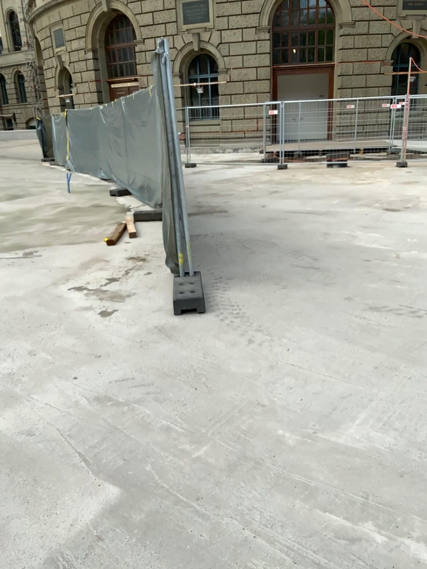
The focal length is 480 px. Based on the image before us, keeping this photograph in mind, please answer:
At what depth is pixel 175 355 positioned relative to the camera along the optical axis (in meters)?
3.07

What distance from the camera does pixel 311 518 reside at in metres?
1.79

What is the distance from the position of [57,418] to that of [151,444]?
1.83ft

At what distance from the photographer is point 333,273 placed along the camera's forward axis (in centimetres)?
451

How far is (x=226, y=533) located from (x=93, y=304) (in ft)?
8.33

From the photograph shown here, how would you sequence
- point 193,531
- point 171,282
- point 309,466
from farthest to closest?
point 171,282 > point 309,466 > point 193,531

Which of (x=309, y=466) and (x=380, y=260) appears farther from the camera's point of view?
(x=380, y=260)

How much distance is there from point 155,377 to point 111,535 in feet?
3.68

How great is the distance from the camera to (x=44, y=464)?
213cm

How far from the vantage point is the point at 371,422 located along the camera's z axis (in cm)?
234

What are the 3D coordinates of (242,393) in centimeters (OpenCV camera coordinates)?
(16, 61, 263)

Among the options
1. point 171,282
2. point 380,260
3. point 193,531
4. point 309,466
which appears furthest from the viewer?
point 380,260

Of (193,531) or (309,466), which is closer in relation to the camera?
(193,531)

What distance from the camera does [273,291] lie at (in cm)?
411

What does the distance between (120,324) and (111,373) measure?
0.72 meters

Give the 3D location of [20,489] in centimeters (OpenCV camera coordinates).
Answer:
(-81, 86, 199)

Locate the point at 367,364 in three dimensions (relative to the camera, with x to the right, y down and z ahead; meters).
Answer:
(0.92, 0.49, 2.88)

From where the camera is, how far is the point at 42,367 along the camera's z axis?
2.97 metres

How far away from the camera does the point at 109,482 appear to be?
6.59 ft

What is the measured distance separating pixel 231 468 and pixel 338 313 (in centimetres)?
188

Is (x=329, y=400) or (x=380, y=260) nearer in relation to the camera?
(x=329, y=400)

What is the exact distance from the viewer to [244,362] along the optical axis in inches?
117

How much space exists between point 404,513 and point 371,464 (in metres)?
0.28
